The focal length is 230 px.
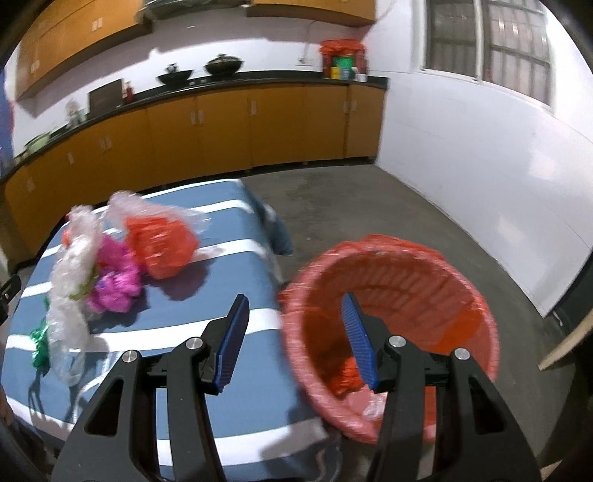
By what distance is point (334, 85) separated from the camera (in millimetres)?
1438

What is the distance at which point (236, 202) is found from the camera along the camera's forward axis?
0.429 m

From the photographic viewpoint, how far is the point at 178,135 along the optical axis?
1.333 m

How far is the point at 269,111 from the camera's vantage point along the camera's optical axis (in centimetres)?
144.4

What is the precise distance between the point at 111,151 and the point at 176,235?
5.521 feet

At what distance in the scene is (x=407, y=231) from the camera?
47.00 inches

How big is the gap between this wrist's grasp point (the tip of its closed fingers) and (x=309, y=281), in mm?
143

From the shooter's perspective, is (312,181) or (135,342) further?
(312,181)

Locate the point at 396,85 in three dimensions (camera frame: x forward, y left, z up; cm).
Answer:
(140.8, -81.2, 127.1)

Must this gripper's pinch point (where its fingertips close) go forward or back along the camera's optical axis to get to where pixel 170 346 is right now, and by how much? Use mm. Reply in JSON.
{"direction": "forward", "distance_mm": 66}

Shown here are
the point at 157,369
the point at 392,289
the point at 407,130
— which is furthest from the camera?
the point at 407,130

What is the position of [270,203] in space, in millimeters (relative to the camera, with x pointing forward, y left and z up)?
(1396, 162, 234)

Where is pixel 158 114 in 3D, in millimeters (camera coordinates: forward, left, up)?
(1187, 952, 874)

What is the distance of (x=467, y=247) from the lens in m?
1.081

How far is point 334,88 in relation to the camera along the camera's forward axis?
56.99 inches

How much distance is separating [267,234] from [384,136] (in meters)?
1.650

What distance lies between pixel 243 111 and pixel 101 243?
1.505 metres

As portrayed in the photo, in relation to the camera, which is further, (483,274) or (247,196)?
(483,274)

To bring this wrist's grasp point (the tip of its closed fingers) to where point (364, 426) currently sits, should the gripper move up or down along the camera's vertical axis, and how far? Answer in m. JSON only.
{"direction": "down", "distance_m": 0.117}

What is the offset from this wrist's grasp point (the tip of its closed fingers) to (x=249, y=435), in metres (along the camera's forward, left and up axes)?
(0.006, 0.040, -0.123)

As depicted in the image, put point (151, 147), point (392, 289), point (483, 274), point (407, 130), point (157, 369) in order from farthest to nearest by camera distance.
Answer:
point (407, 130) → point (151, 147) → point (483, 274) → point (392, 289) → point (157, 369)

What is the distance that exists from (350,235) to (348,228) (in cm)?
5.1

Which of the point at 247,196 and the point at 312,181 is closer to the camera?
the point at 247,196

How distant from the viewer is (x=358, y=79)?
160.3cm

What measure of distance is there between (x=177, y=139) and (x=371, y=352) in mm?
1722

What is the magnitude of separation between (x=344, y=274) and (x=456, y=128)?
141.6cm

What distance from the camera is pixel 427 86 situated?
1134 millimetres
